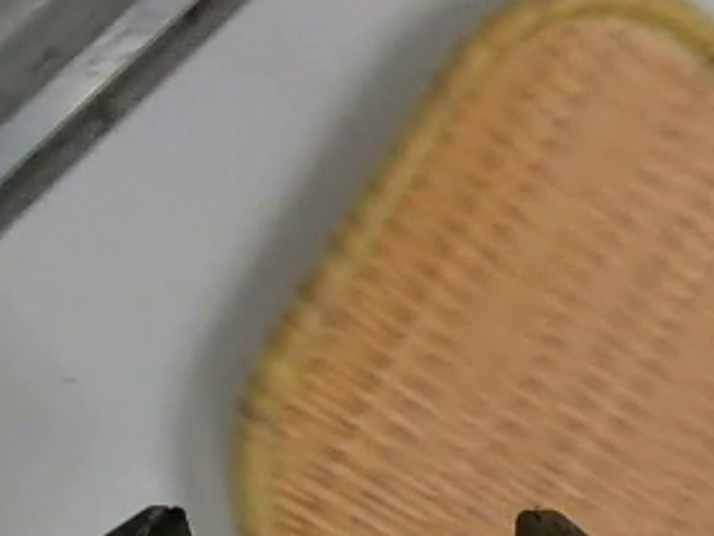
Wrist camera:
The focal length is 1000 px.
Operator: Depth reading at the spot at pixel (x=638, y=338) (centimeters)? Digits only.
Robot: 27.8
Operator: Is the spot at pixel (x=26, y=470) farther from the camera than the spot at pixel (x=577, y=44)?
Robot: No
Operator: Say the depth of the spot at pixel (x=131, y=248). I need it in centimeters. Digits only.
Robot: 24.3
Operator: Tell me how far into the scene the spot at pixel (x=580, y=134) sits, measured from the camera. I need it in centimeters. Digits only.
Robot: 27.1
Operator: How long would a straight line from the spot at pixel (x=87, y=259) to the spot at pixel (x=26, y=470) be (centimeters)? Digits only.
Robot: 5.2
